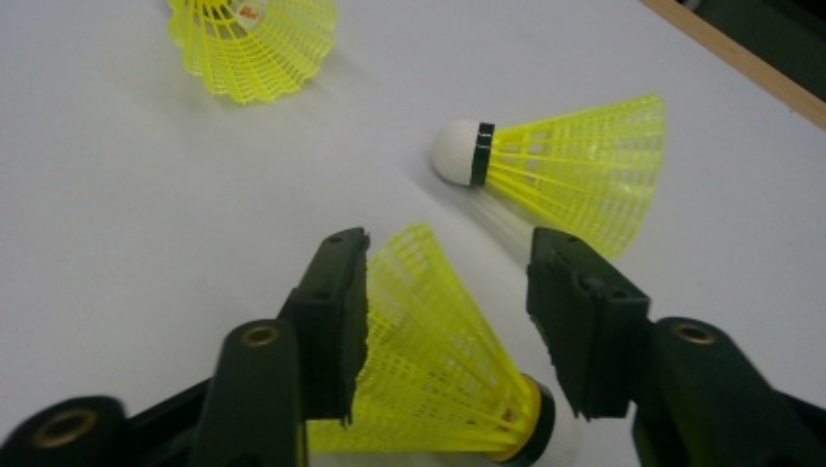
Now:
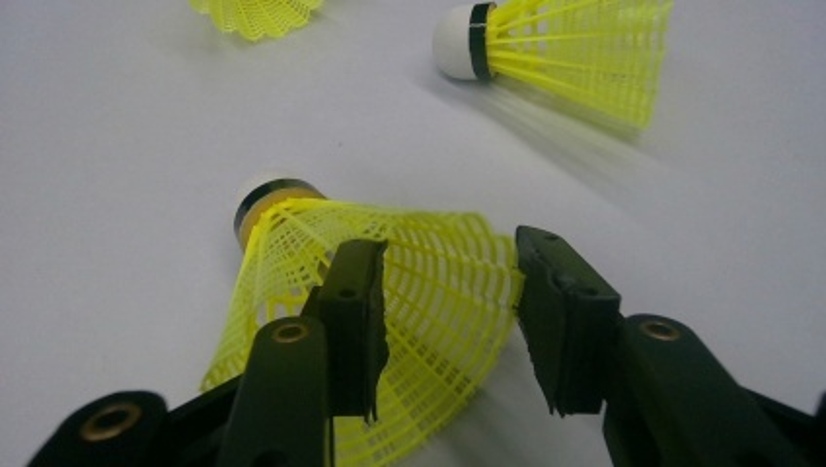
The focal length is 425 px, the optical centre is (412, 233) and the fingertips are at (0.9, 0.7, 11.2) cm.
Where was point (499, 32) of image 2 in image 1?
[501, 148]
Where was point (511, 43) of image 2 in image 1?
[511, 160]
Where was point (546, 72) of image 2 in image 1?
[537, 196]
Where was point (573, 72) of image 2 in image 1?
[565, 194]
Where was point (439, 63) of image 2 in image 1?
[437, 165]
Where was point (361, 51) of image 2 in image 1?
[356, 133]
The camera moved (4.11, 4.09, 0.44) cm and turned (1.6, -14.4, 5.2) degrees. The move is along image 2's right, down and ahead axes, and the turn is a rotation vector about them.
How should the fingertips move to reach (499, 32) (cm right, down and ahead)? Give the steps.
Same point in image 1: (501, 148)
Lens distortion: small
Without the rotation = (501, 148) rotated by (-1.6, 14.4, -5.2) degrees = (612, 140)
Disparity in x = 612 - 499 = 113 px
Pixels from centre = 612 - 412 = 200 px
Depth = (focal length · move right - pixels from centre · move ahead) / disparity = (425 · 4.11 - 200 · 0.44) / 113 = (1746.75 - 88) / 113 = 1658.75 / 113 = 14.7 cm
Right of the camera = (x - centre x) · depth / focal length = (499 - 412) · 14.7 / 425 = 3.0 cm
Down from the camera = (y - centre y) · depth / focal length = (32 - 233) · 14.7 / 425 = -7.0 cm
From the fingertips = (right, down, depth) - fingertips = (3.0, -7.0, 14.7) - (0.9, 0.7, 11.2) = (2.1, -7.7, 3.5) cm
Is that point where the fingertips would close? no
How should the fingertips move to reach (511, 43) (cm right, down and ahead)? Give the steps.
Same point in image 1: (511, 160)
Lens distortion: small
Without the rotation = (511, 160) rotated by (-1.6, 14.4, -5.2) degrees = (625, 151)
Disparity in x = 625 - 511 = 114 px
Pixels from centre = 625 - 412 = 213 px
Depth = (focal length · move right - pixels from centre · move ahead) / disparity = (425 · 4.11 - 213 · 0.44) / 114 = (1746.75 - 93.72) / 114 = 1653.03 / 114 = 14.5 cm
Right of the camera = (x - centre x) · depth / focal length = (511 - 412) · 14.5 / 425 = 3.4 cm
Down from the camera = (y - centre y) · depth / focal length = (43 - 233) · 14.5 / 425 = -6.5 cm
From the fingertips = (right, down, depth) - fingertips = (3.4, -6.5, 14.5) - (0.9, 0.7, 11.2) = (2.5, -7.2, 3.3) cm
Is that point where the fingertips would close? no
